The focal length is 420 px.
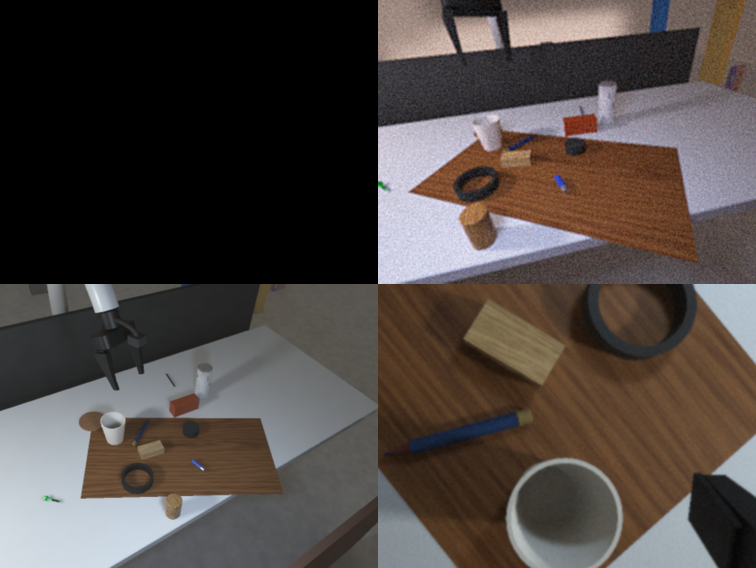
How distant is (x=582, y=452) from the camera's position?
14.54 inches

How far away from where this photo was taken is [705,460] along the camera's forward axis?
389mm

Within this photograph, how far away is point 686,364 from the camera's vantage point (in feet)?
1.26

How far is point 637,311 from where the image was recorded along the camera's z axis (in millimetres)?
376

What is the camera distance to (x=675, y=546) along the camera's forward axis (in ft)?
1.27

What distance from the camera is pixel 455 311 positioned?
34.7 centimetres

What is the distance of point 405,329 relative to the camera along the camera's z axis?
339 millimetres

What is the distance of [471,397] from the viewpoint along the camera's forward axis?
1.151 ft
